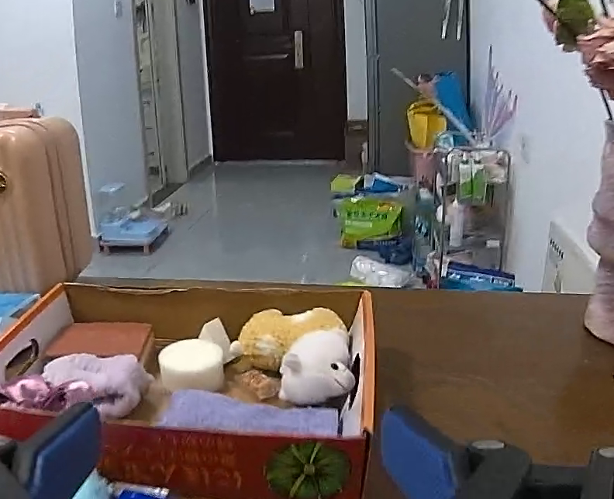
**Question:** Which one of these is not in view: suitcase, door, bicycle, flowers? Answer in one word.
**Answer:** Bicycle

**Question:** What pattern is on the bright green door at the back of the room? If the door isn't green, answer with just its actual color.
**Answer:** Brown

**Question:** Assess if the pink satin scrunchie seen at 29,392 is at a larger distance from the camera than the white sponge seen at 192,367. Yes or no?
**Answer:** no

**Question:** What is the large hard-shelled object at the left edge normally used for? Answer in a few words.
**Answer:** Packing belongings for travel

